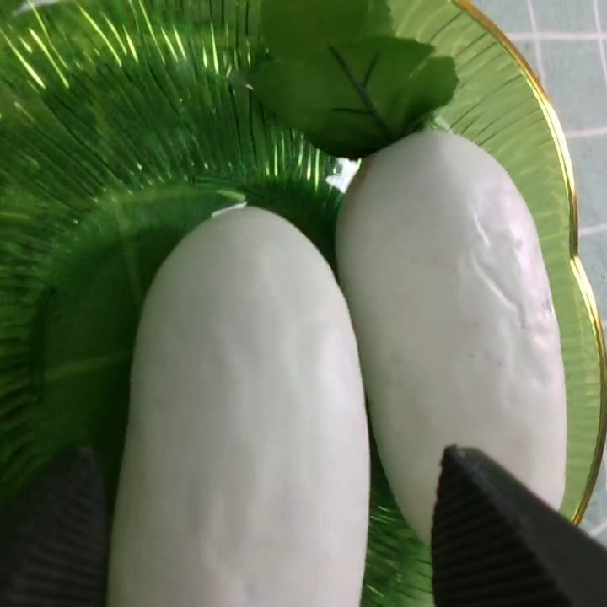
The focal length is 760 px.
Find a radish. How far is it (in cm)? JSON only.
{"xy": [242, 494], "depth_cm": 15.3}
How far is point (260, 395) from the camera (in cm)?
15.9
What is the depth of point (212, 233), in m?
0.183
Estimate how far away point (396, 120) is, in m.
0.205
